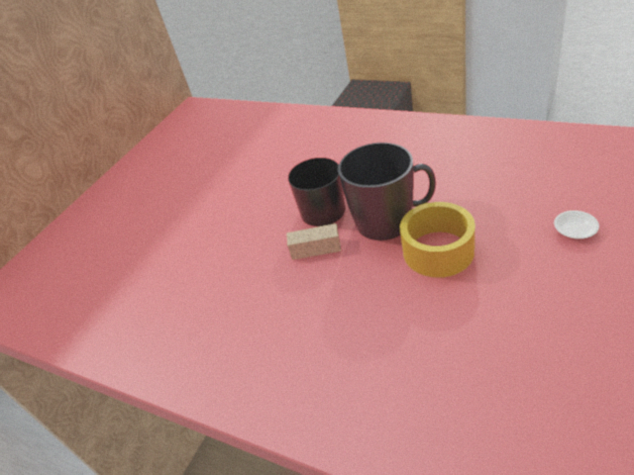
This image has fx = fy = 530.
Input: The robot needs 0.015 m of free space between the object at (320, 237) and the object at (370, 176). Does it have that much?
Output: Yes
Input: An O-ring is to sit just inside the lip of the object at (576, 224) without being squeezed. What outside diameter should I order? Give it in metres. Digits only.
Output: 0.047
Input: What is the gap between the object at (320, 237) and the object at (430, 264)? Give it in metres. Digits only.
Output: 0.086
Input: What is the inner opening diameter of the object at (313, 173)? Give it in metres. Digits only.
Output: 0.076
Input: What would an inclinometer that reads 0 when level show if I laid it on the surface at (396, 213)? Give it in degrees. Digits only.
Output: 84
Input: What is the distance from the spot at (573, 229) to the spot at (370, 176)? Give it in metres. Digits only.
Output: 0.279
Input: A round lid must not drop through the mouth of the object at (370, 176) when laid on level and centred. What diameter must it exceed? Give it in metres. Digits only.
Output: 0.094
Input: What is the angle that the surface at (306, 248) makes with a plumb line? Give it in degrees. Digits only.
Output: 0
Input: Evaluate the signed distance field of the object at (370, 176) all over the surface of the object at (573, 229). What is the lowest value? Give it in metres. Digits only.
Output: 0.159
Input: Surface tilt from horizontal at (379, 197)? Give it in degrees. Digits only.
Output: 88
